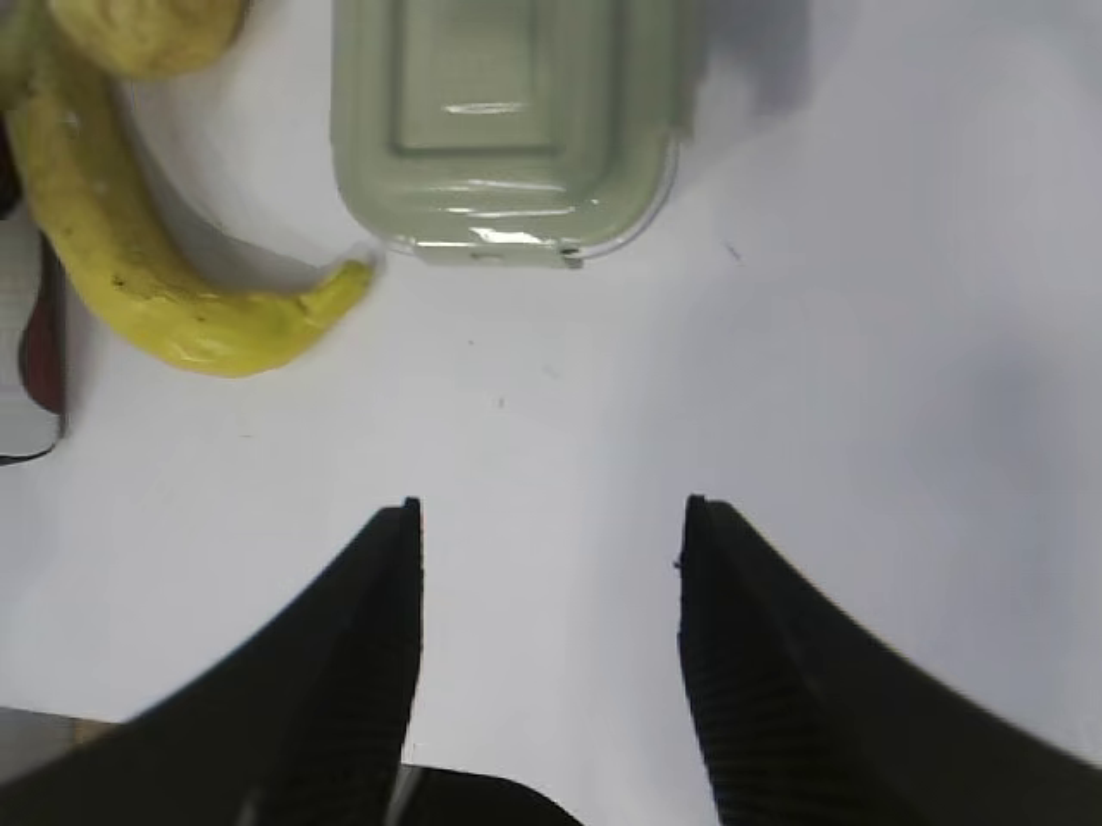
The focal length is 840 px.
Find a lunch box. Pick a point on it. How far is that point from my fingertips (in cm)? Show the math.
Where the fingertips would meet: pixel (546, 558), depth ≈ 12.1 cm
Lunch box: pixel (503, 121), depth ≈ 22.6 cm
Forward = object depth - fingertip depth = 22.6 - 12.1 = 10.5 cm
Right of the fingertips ≈ -1.2 cm
Down from the fingertips ≈ -9.5 cm
Distance = sqrt(forward^2 + right^2 + down^2) = sqrt(10.5^2 + (-1.2)^2 + (-9.5)^2) = 14.2 cm
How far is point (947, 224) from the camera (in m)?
0.243
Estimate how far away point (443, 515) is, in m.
0.306
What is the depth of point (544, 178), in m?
0.221
